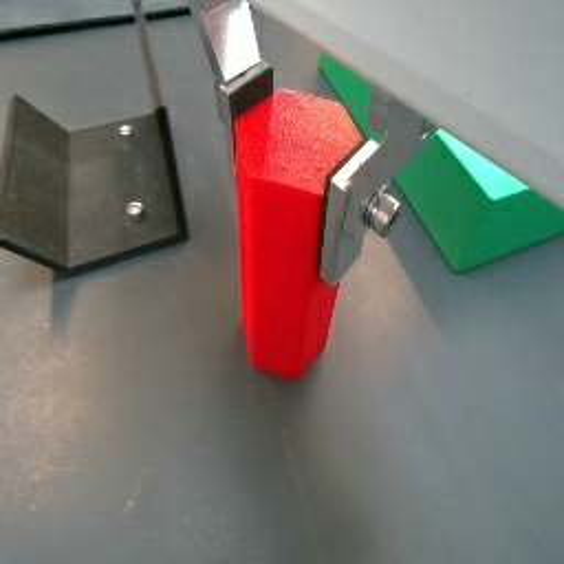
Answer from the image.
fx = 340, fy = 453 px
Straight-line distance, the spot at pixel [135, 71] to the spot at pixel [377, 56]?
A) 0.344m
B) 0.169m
A)
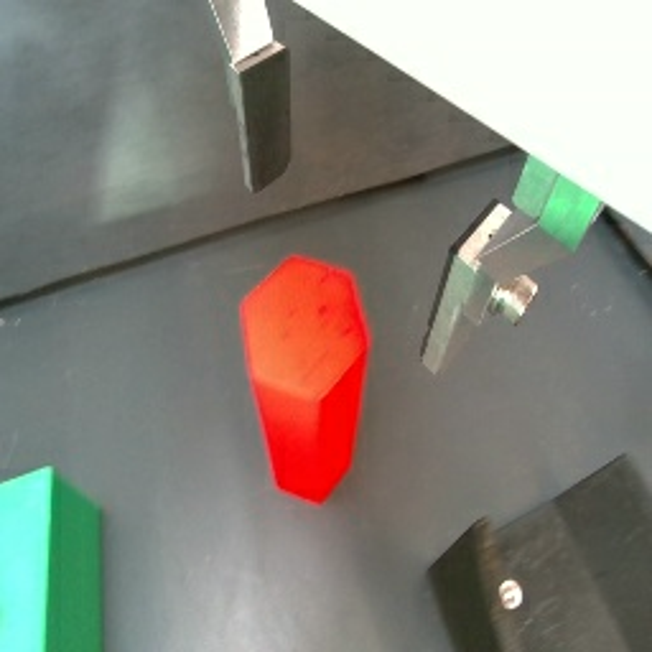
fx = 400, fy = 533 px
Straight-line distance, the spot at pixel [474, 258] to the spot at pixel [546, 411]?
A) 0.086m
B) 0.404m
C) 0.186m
C)
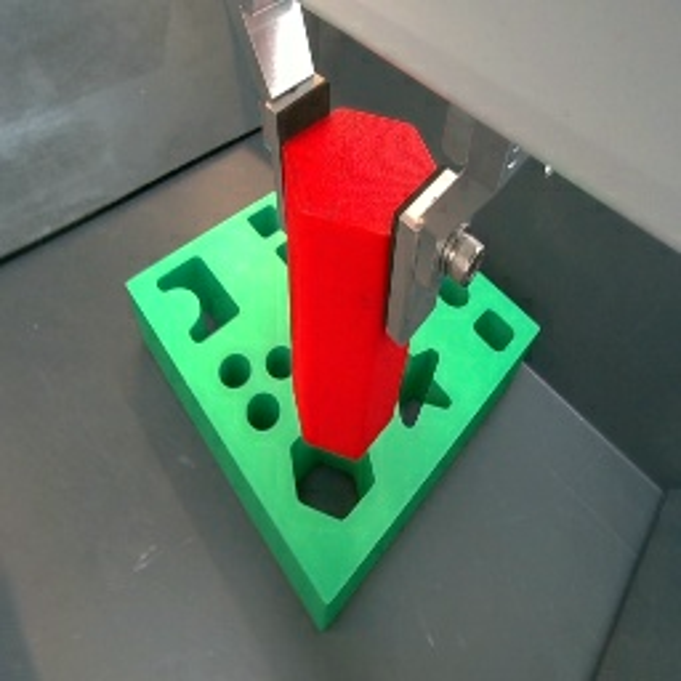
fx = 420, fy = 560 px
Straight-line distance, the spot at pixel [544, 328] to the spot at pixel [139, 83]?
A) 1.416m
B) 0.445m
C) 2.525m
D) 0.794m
B)
